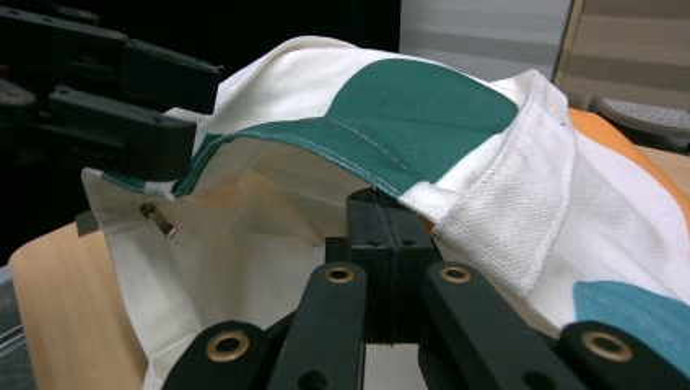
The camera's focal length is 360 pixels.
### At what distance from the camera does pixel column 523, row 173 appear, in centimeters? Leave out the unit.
11.1

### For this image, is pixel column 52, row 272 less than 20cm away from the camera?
No.

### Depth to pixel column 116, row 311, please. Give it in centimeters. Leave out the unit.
29.3

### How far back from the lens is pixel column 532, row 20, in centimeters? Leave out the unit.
126.8

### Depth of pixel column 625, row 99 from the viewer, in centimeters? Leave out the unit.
121.2

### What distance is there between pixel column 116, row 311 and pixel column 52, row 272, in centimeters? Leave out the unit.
10.5

